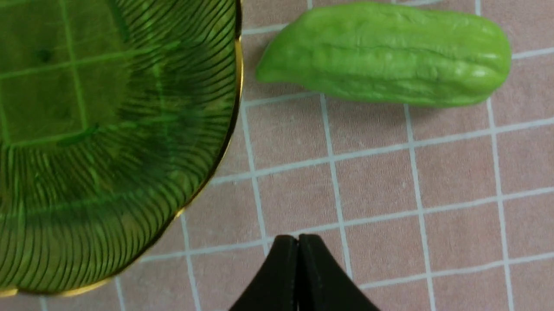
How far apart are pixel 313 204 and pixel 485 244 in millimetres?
113

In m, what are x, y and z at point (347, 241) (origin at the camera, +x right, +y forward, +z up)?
(0.040, 0.254, -0.051)

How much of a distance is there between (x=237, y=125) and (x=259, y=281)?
0.172 metres

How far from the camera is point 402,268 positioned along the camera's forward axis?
0.255 meters

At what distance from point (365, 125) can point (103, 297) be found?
0.205 metres

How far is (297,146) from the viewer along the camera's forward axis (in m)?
0.250

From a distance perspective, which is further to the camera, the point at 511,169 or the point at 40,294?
the point at 511,169

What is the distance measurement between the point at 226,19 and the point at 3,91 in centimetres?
15.1

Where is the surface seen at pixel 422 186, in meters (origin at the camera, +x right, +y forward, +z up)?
(0.088, 0.251, -0.015)

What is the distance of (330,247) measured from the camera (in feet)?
0.833

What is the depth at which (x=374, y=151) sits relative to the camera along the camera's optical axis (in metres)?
0.250

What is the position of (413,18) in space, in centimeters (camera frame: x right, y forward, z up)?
(6.6, 20.5, 7.5)

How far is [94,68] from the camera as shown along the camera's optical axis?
0.247m

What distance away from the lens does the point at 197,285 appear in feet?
0.843

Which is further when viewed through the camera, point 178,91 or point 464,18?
point 178,91

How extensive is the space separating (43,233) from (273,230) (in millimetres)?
138

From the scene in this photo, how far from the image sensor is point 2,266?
0.725 ft

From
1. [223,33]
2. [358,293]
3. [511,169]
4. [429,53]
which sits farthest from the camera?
[511,169]

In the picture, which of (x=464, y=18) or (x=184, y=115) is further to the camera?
(x=184, y=115)

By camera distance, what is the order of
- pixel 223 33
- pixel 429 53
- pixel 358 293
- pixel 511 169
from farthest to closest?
pixel 511 169 → pixel 223 33 → pixel 429 53 → pixel 358 293

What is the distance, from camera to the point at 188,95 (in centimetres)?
24.4

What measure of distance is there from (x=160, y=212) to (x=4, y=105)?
12.7 cm

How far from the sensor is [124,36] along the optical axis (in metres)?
0.246
